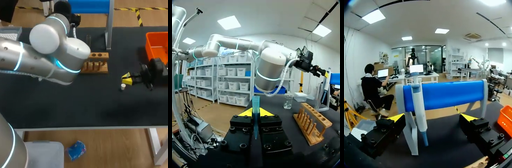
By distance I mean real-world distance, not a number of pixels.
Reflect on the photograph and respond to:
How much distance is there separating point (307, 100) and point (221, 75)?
223.2cm

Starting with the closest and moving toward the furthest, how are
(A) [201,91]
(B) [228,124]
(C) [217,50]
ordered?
(C) [217,50] < (B) [228,124] < (A) [201,91]

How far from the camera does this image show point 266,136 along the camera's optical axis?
0.059m

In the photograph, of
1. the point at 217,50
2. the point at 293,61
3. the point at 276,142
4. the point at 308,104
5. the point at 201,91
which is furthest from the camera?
the point at 201,91

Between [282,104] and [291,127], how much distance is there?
0.996ft

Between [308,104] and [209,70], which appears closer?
[308,104]

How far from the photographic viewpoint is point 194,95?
2.573 metres

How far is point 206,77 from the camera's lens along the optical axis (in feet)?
8.619

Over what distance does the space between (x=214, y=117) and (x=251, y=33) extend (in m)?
2.963

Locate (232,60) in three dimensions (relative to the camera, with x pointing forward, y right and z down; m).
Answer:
(2.093, -0.733, -0.717)

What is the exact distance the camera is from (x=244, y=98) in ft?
6.759

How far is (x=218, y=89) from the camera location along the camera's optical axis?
2167 millimetres

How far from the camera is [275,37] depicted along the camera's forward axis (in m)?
2.265

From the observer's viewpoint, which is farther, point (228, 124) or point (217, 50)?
point (228, 124)

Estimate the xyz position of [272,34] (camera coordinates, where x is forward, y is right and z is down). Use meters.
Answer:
(2.267, 0.636, -1.851)

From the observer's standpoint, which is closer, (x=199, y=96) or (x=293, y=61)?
(x=293, y=61)

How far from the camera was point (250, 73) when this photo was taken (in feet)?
6.657

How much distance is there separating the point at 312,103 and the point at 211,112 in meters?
2.086

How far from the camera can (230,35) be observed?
95.77 inches

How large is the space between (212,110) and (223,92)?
84.6 centimetres

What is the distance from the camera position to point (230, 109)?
6.505ft

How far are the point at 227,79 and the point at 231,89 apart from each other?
0.662m

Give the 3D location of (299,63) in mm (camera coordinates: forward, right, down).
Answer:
(290, 200, -95)
